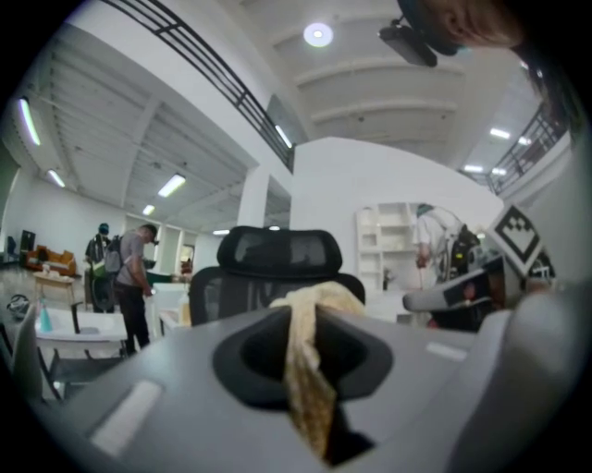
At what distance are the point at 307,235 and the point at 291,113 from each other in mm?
4178

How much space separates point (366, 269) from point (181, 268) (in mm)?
6113

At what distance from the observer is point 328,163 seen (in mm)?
2430

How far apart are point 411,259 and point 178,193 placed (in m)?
4.750

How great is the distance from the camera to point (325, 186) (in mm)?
2346

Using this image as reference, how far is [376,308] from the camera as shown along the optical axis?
1.149 metres

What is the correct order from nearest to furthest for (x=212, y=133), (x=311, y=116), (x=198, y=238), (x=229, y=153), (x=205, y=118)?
(x=205, y=118) → (x=212, y=133) → (x=229, y=153) → (x=311, y=116) → (x=198, y=238)

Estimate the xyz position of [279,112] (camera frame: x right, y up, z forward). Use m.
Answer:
(-0.482, 3.611, 3.248)

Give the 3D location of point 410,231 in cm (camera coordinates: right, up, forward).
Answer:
(144.2, 6.2, 148.6)

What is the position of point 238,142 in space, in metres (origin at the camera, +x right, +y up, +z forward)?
(-0.676, 1.090, 1.375)

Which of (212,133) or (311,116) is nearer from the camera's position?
(212,133)

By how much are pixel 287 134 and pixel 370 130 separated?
121.15 inches

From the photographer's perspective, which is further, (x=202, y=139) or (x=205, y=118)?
(x=202, y=139)

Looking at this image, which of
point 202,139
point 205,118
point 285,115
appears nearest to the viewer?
point 205,118

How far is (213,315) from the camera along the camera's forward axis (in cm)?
33.1

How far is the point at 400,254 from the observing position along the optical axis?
1.649 meters

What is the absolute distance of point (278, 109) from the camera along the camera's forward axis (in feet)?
10.306

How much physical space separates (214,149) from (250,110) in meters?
0.901

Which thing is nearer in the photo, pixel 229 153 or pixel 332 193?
pixel 229 153

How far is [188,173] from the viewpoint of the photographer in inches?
80.19

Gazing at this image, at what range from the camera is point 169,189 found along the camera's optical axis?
1.992 m

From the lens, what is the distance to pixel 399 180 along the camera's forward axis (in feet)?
6.067

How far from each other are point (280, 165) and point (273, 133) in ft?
2.637
